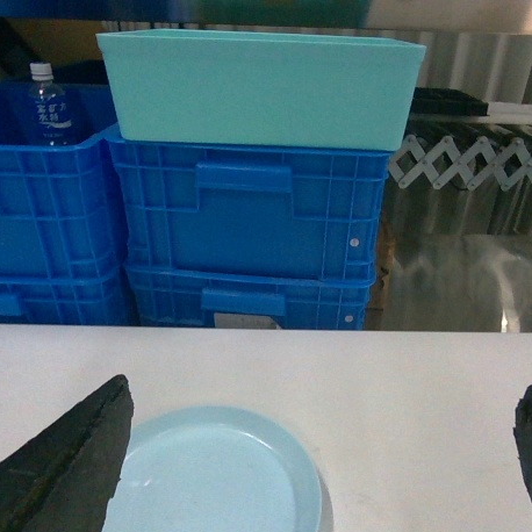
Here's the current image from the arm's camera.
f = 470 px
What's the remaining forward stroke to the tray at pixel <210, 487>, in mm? 163 millimetres
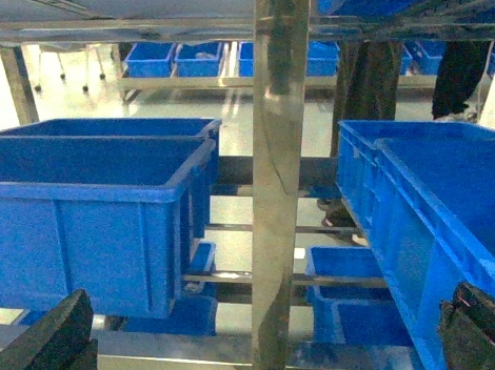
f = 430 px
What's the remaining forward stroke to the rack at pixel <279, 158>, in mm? 238 millimetres
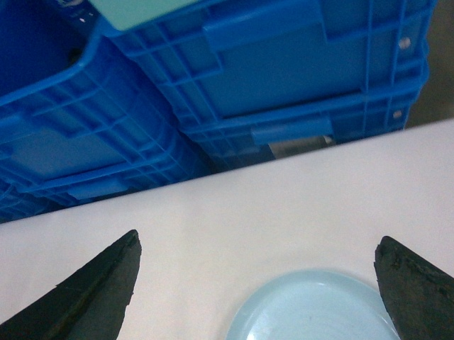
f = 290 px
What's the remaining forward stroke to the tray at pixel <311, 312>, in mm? 101 millimetres
